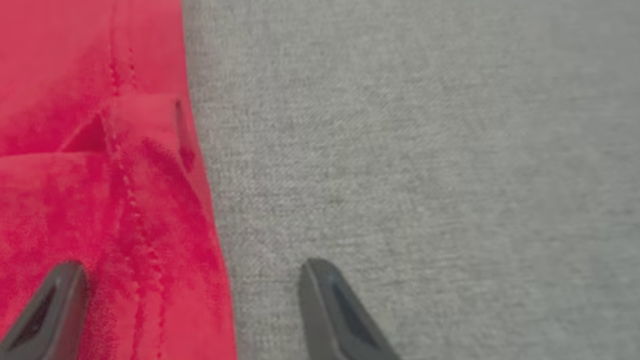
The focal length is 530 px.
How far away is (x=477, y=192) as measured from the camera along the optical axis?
0.114 meters

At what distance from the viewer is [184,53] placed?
13.1 centimetres

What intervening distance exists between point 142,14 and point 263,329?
0.295 ft

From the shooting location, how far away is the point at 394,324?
9.4cm

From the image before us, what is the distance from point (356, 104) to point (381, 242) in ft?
0.121

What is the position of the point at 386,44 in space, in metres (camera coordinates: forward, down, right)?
(0.141, -0.033, 0.015)

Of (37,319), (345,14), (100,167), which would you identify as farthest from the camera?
(345,14)

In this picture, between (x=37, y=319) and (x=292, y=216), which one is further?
(x=292, y=216)

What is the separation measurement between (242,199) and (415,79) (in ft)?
0.171

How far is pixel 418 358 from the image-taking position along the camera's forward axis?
0.091 meters

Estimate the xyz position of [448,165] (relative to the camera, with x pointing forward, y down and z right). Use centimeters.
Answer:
(11.8, -0.3, 2.5)

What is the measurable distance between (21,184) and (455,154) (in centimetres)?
8.9

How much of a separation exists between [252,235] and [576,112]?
7.5 centimetres

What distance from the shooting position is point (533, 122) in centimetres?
12.8

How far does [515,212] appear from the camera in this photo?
0.368 feet

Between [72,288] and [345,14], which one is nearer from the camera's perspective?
[72,288]

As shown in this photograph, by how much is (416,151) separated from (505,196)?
19mm

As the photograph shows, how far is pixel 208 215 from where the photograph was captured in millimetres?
100

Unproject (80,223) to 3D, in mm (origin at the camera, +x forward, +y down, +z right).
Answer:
(96, 8, -46)

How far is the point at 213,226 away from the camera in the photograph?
100mm

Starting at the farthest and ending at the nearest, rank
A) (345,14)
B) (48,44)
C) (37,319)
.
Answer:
(345,14) → (48,44) → (37,319)

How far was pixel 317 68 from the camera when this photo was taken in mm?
134

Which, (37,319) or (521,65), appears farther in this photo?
(521,65)
